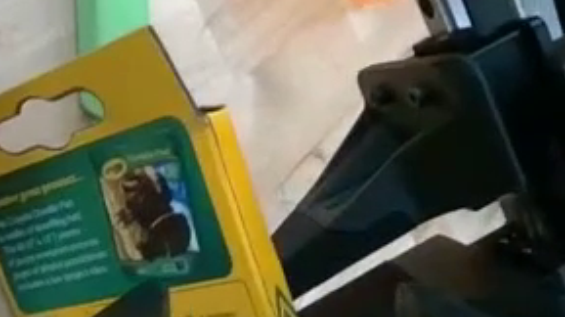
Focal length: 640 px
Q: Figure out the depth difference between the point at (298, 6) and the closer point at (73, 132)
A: 6.8in
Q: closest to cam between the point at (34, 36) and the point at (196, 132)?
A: the point at (196, 132)
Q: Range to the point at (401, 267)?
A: 6.8in
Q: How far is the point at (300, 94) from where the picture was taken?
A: 11.2in
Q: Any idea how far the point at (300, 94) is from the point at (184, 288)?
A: 6.7in
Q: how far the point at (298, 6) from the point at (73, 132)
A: 7.5in
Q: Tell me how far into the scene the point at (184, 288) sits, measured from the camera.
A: 4.9in
